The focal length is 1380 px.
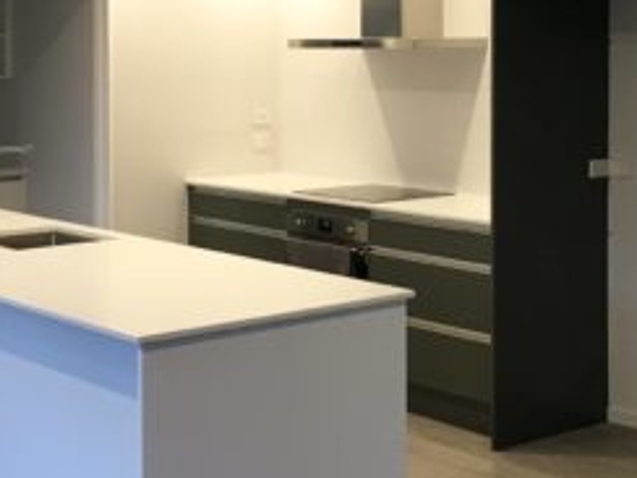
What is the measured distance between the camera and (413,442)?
5.49 m

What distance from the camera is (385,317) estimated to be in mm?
3766

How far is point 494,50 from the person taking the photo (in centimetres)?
518

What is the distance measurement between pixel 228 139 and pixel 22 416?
10.1 ft

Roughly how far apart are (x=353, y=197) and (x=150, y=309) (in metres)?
2.64

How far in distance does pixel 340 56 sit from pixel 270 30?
54cm

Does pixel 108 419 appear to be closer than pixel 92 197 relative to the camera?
Yes

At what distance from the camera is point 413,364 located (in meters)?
5.80

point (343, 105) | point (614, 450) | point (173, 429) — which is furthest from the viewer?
point (343, 105)

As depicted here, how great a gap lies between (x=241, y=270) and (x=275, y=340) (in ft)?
2.31

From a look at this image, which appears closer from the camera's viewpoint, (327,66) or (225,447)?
(225,447)

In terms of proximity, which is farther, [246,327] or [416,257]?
[416,257]

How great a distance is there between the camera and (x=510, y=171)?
5255 mm

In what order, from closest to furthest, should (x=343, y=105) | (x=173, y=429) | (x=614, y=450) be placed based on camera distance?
(x=173, y=429)
(x=614, y=450)
(x=343, y=105)

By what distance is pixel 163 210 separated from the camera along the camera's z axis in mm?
6830

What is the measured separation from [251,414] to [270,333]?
21 cm

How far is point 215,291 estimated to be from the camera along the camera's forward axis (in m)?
3.82

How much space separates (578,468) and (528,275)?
767 millimetres

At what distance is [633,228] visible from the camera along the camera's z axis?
557cm

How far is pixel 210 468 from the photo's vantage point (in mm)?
3424

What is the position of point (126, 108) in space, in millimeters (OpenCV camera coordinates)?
(-912, -623, 6620)

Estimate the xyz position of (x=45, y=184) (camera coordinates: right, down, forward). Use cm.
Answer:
(-143, -29, 732)

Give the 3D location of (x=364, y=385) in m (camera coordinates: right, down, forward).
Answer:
(0.12, 0.39, 3.72)
